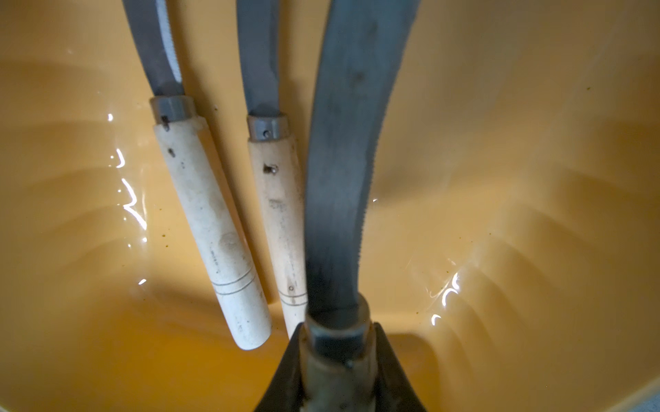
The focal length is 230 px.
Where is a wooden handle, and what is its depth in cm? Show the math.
Position in the image: (221, 245)
Opposite edges: (178, 121), (254, 348)
Span in the image = sqrt((254 - 178)^2 + (348 - 121)^2) = 239 px
Actual span ≈ 12.8 cm
Distance from the camera = focal length * actual span / span in the image = 230 * 12.8 / 239 = 12.3 cm
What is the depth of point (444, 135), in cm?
11.0
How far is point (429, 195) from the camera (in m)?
0.12
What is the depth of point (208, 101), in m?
0.11
